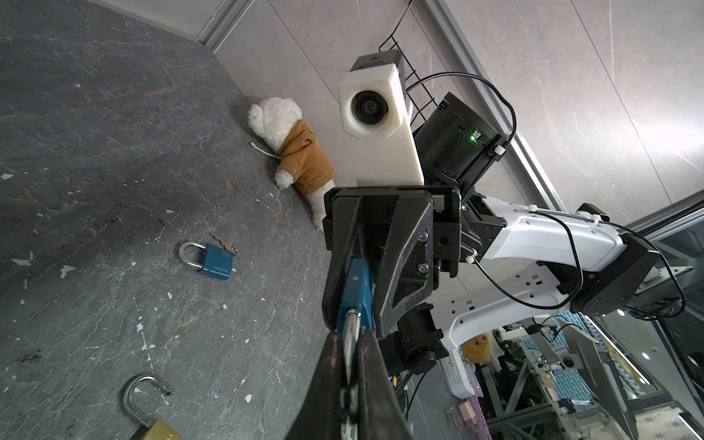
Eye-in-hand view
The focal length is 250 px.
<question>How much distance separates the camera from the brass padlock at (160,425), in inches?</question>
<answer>7.8 in</answer>
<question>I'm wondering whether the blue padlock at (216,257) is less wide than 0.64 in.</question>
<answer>No</answer>
